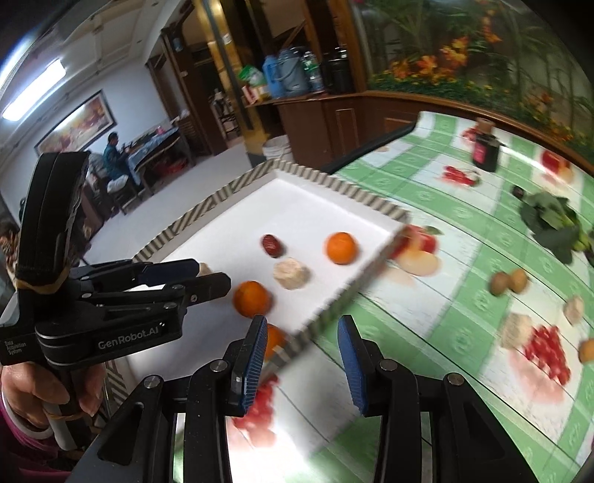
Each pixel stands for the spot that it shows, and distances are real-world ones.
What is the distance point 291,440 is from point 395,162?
40.5 centimetres

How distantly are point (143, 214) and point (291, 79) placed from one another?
254.4 cm

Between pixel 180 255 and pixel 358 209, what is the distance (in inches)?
9.11

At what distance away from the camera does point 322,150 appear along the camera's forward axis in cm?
139.1

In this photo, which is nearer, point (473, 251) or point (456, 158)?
point (473, 251)

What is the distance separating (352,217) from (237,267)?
142 mm

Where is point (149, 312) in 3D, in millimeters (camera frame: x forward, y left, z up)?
(91, 72, -23)

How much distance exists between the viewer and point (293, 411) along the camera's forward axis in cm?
14.4

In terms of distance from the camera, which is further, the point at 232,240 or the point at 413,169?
the point at 413,169

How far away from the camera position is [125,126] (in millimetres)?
2777

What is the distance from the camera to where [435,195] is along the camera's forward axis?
10.32 inches

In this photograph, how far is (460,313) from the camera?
0.520 feet

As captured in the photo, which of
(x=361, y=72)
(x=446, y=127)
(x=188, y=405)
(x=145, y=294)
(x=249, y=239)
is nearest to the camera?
(x=188, y=405)

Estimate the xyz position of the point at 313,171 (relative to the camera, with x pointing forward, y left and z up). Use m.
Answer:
(0.274, -0.018, 0.117)

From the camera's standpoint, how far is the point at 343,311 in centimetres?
19.2

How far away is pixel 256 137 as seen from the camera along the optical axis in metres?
1.907

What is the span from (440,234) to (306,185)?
0.183m

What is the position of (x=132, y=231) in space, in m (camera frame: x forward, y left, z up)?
(2.293, 2.085, 0.413)

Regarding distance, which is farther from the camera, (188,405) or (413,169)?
(413,169)

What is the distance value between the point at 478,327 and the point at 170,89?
508.6 cm

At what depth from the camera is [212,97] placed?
3201mm

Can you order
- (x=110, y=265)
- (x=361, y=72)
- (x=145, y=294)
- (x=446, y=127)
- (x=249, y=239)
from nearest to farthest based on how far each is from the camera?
(x=145, y=294) → (x=110, y=265) → (x=249, y=239) → (x=446, y=127) → (x=361, y=72)

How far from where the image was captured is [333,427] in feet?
0.426
